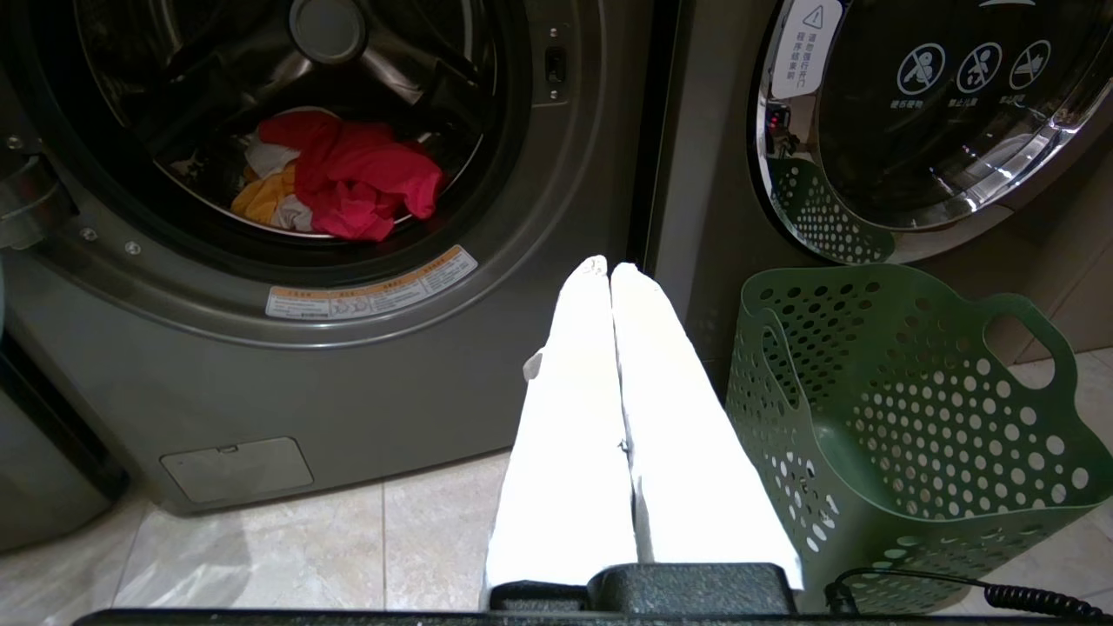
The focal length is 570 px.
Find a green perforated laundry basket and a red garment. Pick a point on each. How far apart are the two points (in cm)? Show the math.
Green perforated laundry basket: at (933, 463), depth ≈ 73.7 cm
Red garment: at (365, 175), depth ≈ 69.1 cm
Offset across the image ≈ 81.3 cm
Depth offset = 73.7 - 69.1 = 4.6 cm
Distance = √(offset across the image² + depth offset²) = √(81.3² + 4.6²) = 81.4 cm
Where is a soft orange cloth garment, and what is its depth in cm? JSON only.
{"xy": [264, 194], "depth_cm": 72.2}
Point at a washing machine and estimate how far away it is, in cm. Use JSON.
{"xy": [875, 124], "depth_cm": 64.0}
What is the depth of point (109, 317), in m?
0.566
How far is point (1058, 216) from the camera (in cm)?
83.9
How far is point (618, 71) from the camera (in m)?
0.569
